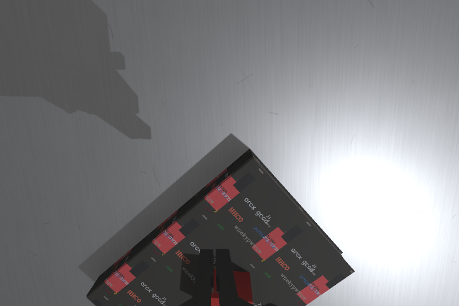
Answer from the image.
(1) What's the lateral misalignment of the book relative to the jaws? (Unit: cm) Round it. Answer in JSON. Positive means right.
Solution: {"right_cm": 2}
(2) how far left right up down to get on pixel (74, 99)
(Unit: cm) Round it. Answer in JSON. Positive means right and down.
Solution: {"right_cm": -12, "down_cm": -8}
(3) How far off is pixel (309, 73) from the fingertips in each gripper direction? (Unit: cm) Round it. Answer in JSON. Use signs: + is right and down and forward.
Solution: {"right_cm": 8, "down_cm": -10, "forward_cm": 10}
